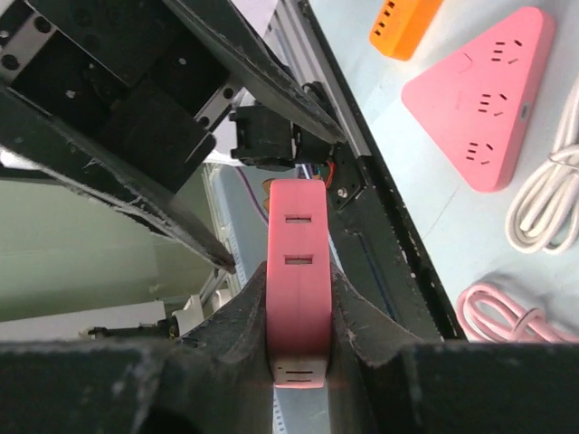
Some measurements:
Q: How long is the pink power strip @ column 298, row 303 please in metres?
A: Approximately 0.062m
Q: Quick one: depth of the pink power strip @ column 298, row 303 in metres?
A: Approximately 0.097m
